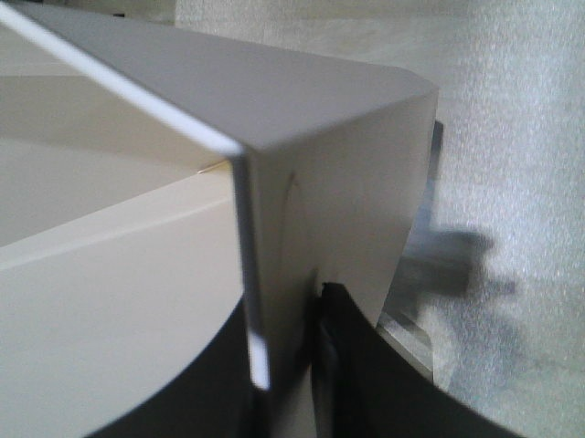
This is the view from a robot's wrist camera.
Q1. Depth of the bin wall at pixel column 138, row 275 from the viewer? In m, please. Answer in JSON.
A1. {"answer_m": 0.332}

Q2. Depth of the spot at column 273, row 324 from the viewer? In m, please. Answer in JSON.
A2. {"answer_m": 0.087}

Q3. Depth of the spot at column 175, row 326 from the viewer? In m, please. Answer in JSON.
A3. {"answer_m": 0.299}

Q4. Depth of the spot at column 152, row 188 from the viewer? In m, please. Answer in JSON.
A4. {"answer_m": 0.466}

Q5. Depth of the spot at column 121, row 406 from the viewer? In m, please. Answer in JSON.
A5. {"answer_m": 0.282}

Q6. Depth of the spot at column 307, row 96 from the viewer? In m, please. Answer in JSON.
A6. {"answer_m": 0.120}

